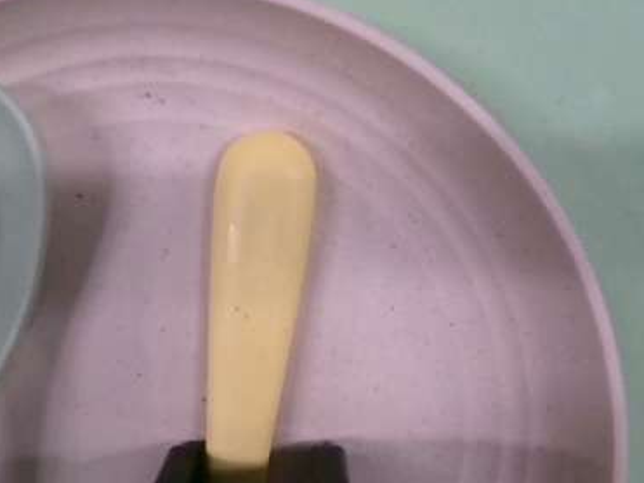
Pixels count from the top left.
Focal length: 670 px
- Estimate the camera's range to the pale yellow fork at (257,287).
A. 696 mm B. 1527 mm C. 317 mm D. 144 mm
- D
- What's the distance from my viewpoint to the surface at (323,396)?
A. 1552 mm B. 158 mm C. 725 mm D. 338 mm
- B
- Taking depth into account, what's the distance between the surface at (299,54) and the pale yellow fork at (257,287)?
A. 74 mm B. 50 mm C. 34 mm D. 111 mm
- B
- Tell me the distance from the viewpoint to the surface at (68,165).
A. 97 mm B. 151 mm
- B
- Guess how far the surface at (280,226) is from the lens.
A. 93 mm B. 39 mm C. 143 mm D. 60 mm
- C
